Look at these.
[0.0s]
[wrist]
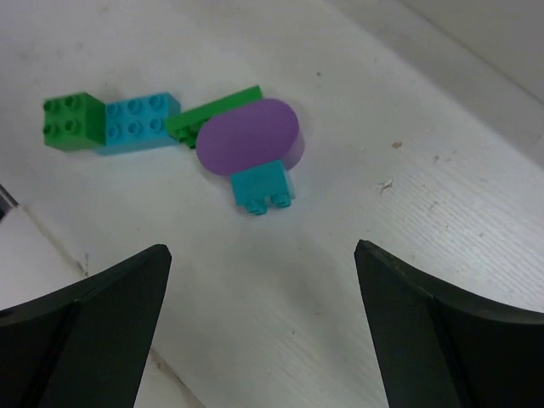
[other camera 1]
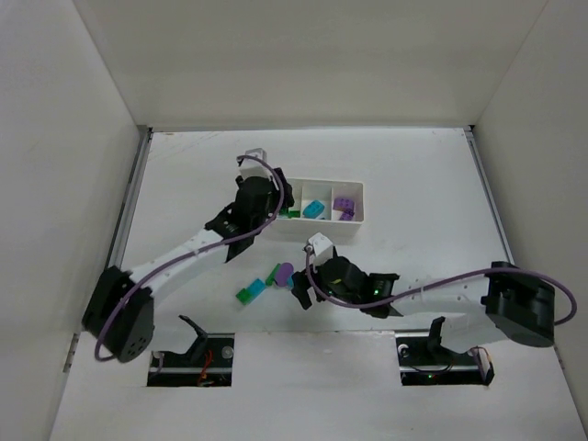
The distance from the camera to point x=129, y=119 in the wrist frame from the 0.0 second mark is 22.6 centimetres.
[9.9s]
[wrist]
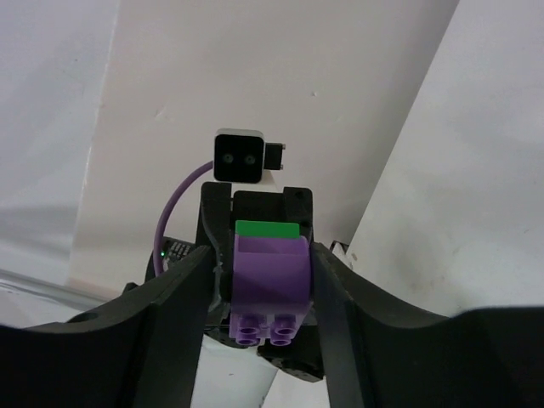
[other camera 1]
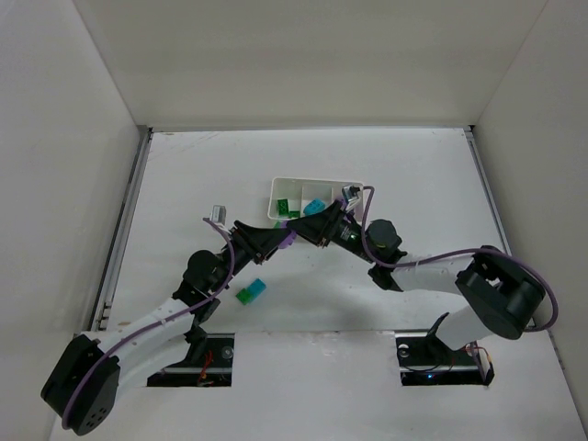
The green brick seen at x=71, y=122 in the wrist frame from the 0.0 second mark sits 21.3 centimetres from the camera.
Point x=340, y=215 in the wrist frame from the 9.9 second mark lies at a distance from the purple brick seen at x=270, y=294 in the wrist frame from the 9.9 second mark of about 62.0 centimetres.
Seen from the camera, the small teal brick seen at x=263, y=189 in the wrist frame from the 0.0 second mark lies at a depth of 19.0 centimetres.
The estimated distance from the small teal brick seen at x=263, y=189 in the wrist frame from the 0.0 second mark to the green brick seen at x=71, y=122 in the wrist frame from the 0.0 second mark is 13.3 centimetres.
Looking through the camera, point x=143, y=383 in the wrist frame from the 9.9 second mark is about 6.8 centimetres away.
